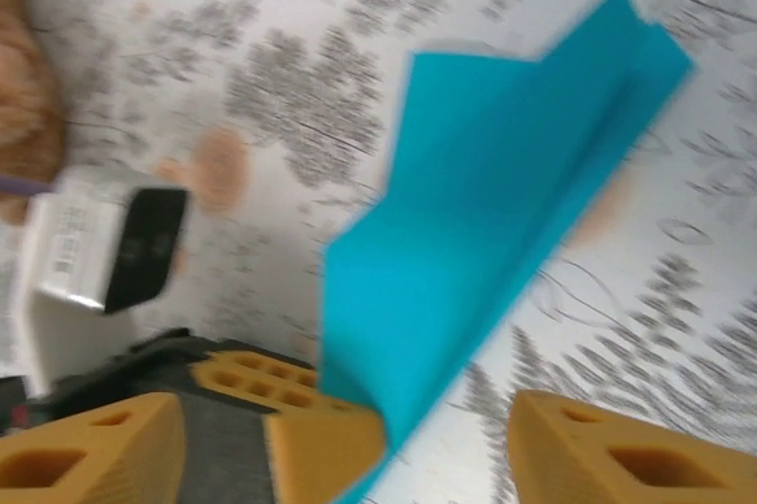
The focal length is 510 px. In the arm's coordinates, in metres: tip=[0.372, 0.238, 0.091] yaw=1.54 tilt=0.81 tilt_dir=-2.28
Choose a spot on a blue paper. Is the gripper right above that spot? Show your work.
Blue paper: at (507, 147)
Going straight down, the gripper lands at: (507, 348)
Gap right in the picture ≈ 0.007 m
Gap up in the picture ≈ 0.056 m
Picture right, in the arm's axes = (cos(yaw), sin(yaw)) = (cos(1.54), sin(1.54)) = (0.031, 1.000)
Picture up, in the arm's axes = (-sin(yaw), cos(yaw)) = (-1.000, 0.031)
Move = gap right · picture right + gap up · picture up = 0.007 · (0.031, 1.000) + 0.056 · (-1.000, 0.031) = (-0.056, 0.009) m
Goal = tip + move = (0.372, 0.238) + (-0.056, 0.009) = (0.316, 0.247) m
Length of the move = √((-0.056)² + 0.009²) = 0.057 m
Lined up (within 0.02 m)? 0.057 ≥ 0.02, so no
